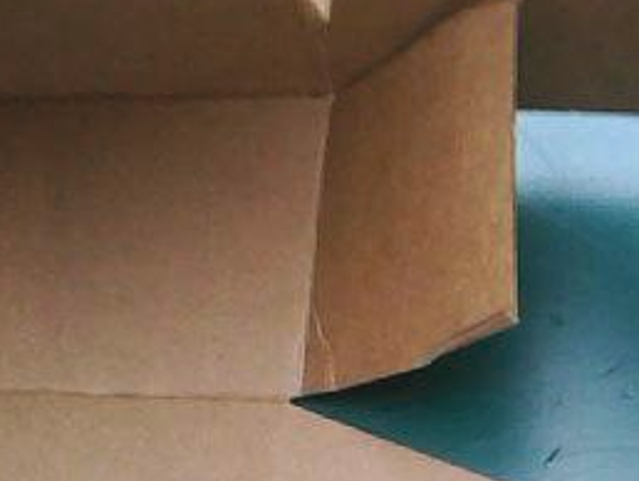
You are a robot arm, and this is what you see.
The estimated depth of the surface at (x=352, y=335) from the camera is 13.4 in.
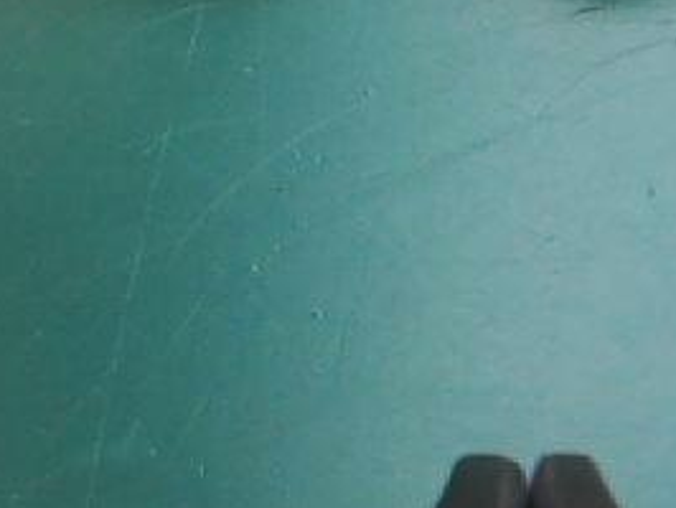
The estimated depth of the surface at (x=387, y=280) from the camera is 8.6 in.
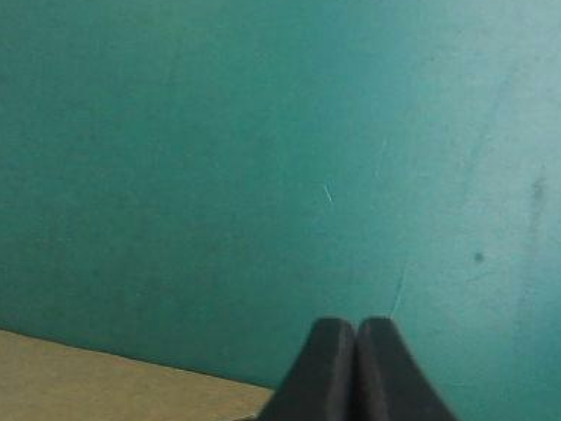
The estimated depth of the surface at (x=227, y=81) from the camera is 14.3 in.
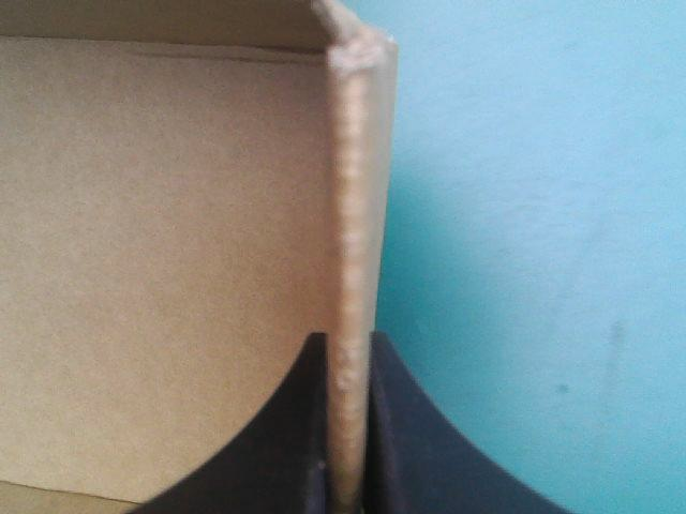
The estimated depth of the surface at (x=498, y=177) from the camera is 10.7 in.
